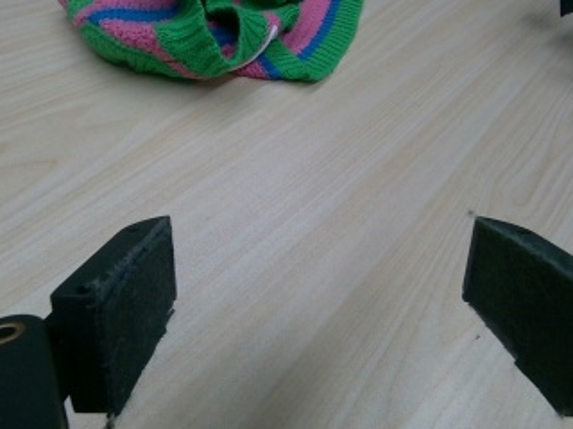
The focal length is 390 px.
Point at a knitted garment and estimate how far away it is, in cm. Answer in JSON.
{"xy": [192, 40], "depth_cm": 18.3}
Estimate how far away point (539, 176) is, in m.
0.217
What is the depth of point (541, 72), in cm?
28.3
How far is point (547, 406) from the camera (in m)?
0.143
